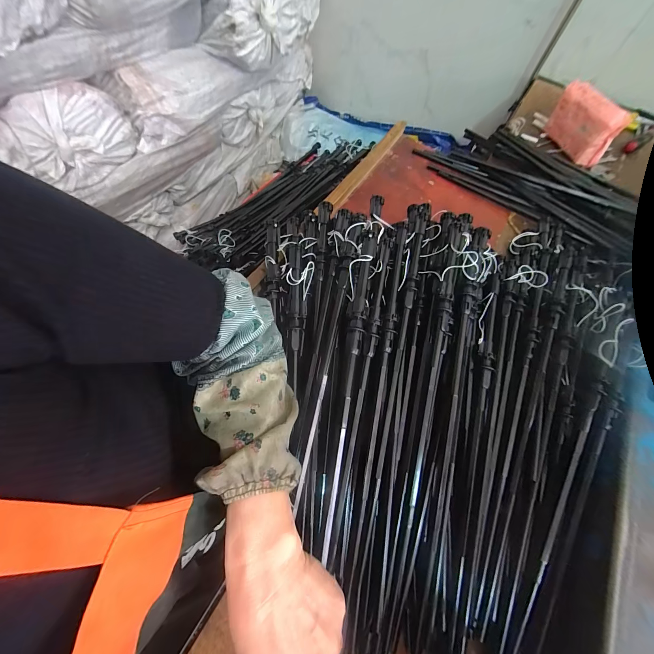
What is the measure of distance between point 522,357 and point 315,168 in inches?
33.20

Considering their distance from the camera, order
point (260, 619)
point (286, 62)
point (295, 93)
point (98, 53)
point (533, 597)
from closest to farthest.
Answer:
point (260, 619), point (533, 597), point (98, 53), point (286, 62), point (295, 93)

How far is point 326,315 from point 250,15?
998 mm

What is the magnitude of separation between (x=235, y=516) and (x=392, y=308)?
0.890ft

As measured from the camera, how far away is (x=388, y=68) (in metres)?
1.222

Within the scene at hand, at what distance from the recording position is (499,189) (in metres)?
0.596

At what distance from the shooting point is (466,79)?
44.64 inches

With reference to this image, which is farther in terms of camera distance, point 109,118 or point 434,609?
point 109,118

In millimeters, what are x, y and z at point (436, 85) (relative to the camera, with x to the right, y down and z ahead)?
(467, -1032, 1189)

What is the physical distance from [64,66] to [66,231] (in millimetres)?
789

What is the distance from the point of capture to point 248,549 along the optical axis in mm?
200

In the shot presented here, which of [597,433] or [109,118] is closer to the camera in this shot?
[597,433]

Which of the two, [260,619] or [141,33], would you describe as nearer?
[260,619]

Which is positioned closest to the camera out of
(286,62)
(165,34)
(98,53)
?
(98,53)

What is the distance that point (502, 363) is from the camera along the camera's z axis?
15.09 inches

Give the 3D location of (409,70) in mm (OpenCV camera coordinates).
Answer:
(352, -1091, 1186)

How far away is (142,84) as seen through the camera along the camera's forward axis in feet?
2.393

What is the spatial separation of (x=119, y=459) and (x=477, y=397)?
0.378 m

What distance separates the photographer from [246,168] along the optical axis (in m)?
1.201

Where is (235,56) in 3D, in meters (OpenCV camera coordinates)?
(-0.277, -0.815, 0.841)

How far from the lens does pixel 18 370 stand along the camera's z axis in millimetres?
116

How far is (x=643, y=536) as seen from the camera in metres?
0.280

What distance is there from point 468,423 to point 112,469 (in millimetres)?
370
